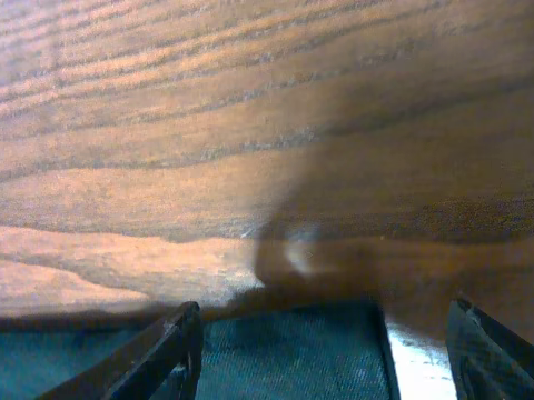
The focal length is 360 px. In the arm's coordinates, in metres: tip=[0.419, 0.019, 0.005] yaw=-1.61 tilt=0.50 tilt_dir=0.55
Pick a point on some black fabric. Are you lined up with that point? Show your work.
Black fabric: pixel (306, 353)
Spot straight below the gripper: (333, 314)
Error right in the picture: about -0.008 m
Error up in the picture: about -0.012 m
Picture right, in the arm's axes = (cos(yaw), sin(yaw)) = (cos(-1.61), sin(-1.61)) = (-0.039, -0.999)
Picture up, in the arm's axes = (-sin(yaw), cos(yaw)) = (0.999, -0.039)
Move = error right * picture right + error up * picture up = -0.008 * (-0.039, -0.999) + (-0.012) * (0.999, -0.039) = (-0.012, 0.008) m
New position = tip + move = (0.419, 0.019) + (-0.012, 0.008) = (0.407, 0.027) m
Distance to move = sqrt((-0.012)^2 + 0.008^2) = 0.014 m
Lined up (within 0.02 m)? 0.014 < 0.02, so yes
